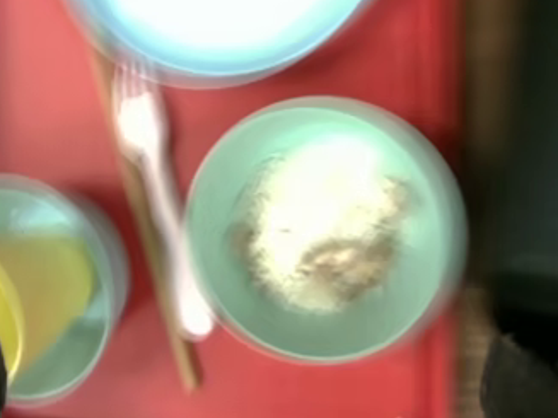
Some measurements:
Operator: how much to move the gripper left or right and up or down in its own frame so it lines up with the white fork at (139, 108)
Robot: Left by 5.9 cm, down by 3.2 cm
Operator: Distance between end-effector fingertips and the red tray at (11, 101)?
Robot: 28.7 cm
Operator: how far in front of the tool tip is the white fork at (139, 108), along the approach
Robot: 21.9 cm
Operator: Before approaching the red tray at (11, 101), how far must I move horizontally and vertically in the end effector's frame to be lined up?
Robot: Left by 14.2 cm, down by 3.7 cm
